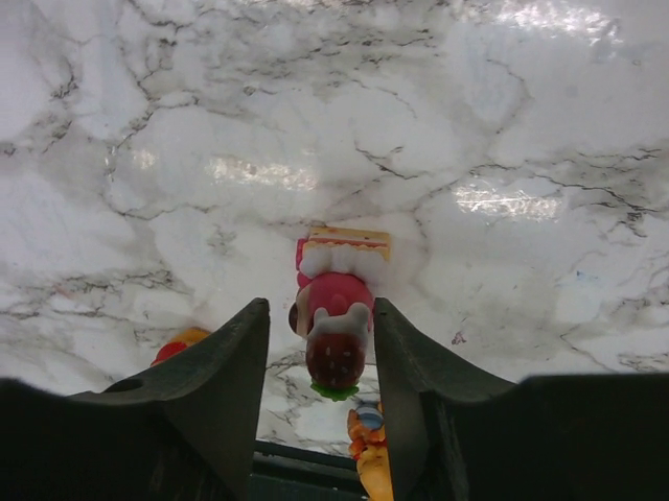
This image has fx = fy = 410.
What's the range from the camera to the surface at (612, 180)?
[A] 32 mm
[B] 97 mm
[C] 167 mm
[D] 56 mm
C
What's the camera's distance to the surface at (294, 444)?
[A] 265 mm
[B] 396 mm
A
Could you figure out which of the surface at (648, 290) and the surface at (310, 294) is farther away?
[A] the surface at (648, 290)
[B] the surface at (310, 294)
A
